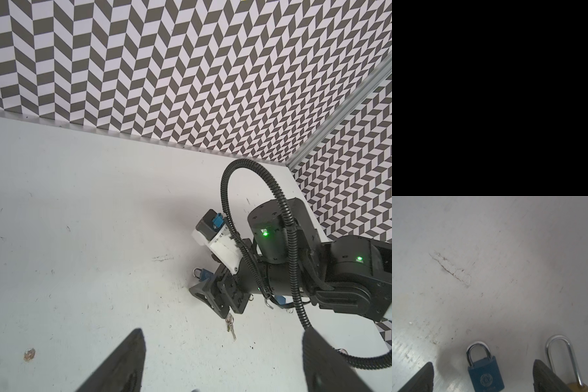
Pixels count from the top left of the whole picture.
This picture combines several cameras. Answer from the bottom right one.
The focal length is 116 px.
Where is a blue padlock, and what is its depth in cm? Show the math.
Location: (485, 378)
Endpoints: (469, 373), (496, 364)
Span in the image = sqrt((496 - 469)**2 + (373 - 364)**2) = 28 px
Physical span ~ 2.4 cm
Depth = focal length * physical span / span in the image = 116 * 2.4 / 28 = 9.9 cm
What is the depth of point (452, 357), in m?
0.102
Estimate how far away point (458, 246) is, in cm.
10.2
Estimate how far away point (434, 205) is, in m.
0.101
